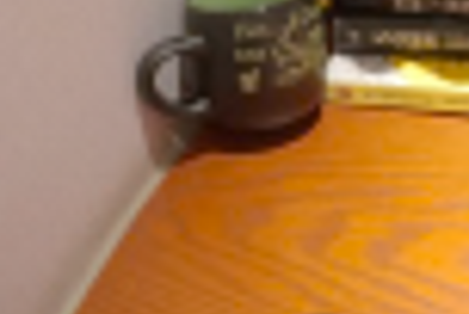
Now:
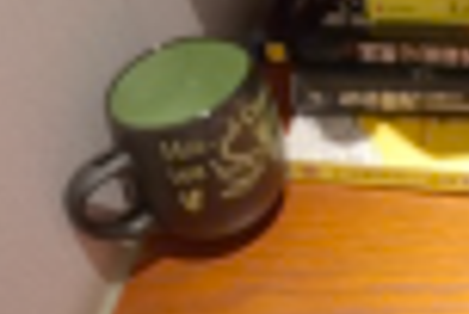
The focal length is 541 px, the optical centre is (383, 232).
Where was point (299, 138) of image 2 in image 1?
[336, 67]
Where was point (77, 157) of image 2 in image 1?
[154, 36]
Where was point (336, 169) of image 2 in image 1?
[367, 91]
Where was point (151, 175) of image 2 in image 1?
[218, 56]
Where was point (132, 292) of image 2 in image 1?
[175, 177]
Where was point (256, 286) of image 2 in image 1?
[293, 171]
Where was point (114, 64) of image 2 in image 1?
out of view
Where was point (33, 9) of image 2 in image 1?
out of view
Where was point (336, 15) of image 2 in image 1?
out of view
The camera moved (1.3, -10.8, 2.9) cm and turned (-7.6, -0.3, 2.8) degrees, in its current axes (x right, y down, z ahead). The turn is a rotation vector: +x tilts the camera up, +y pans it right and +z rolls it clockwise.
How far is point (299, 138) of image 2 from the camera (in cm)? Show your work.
Same point in image 1: (336, 67)
Lens distortion: too large to triangulate
Depth ≈ 33.4 cm
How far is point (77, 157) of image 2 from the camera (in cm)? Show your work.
Same point in image 1: (154, 36)
Lens distortion: too large to triangulate
Depth ≈ 24.7 cm
